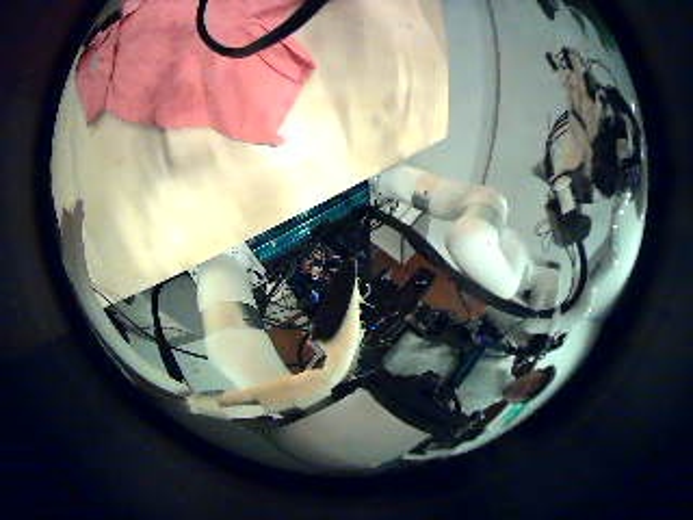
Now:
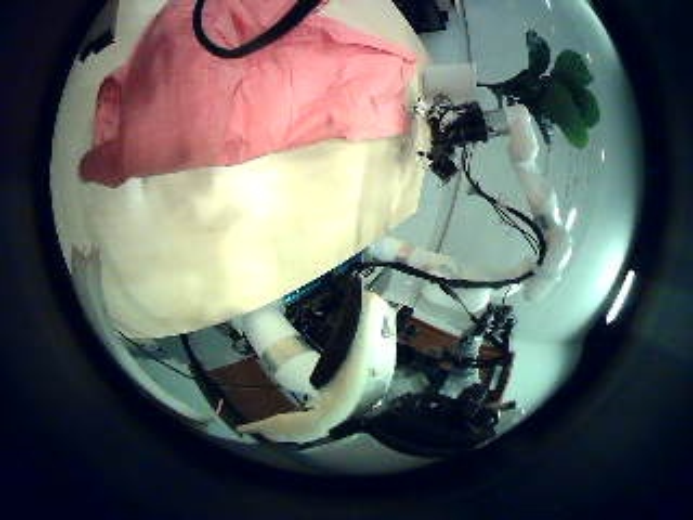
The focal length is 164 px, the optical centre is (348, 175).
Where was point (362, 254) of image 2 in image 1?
[368, 191]
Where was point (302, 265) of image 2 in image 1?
[243, 202]
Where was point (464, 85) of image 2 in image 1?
out of view
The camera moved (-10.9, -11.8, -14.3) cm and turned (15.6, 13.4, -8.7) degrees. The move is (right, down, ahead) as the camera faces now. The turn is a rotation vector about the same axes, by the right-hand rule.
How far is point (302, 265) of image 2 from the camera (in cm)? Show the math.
Same point in image 1: (243, 202)
Lens distortion: too large to triangulate
Depth by eye ≈ 29.7 cm
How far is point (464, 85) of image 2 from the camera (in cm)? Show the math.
Same point in image 1: out of view, so can't triangulate
Depth by eye ≈ 48.1 cm
